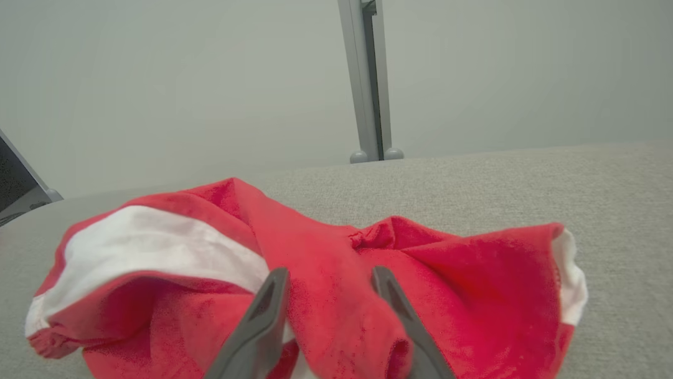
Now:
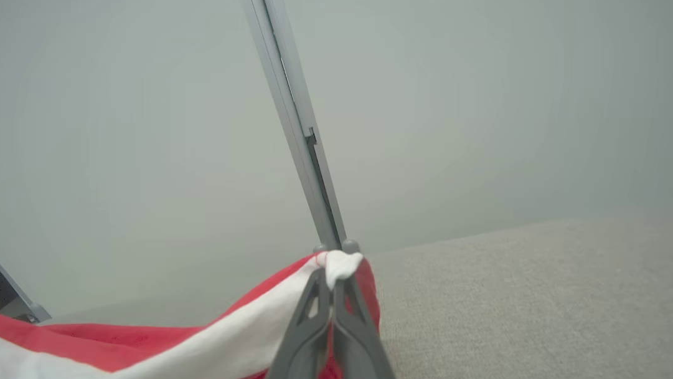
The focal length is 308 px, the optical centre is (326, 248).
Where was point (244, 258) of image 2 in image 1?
[271, 158]
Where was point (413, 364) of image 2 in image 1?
hidden
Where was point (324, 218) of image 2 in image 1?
[368, 118]
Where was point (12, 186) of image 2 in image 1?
[15, 49]
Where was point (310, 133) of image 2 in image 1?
[370, 0]
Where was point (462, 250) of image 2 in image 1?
[569, 157]
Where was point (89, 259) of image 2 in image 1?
[102, 142]
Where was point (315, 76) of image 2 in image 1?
out of view
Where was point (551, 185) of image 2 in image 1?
[652, 107]
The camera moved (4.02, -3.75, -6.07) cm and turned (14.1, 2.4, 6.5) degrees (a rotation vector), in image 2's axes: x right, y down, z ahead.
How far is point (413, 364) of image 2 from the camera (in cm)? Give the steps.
Match in image 1: hidden, so can't triangulate
Depth ≈ 22.2 cm
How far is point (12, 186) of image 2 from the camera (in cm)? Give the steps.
Match in image 1: (15, 49)
Lens distortion: too large to triangulate
Depth ≈ 73.8 cm
